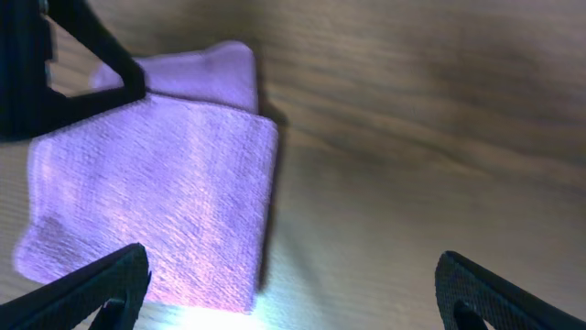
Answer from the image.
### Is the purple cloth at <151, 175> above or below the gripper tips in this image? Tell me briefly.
The purple cloth at <151, 175> appears above the gripper tips in the image.

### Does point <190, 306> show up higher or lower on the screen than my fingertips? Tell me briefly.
In the photo, point <190, 306> appears lower than the fingertips.

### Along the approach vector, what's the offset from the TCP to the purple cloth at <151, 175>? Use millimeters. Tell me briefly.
Approximately 101 millimetres.

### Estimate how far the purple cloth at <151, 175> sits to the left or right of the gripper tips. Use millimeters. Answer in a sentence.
That's 92 millimetres left.

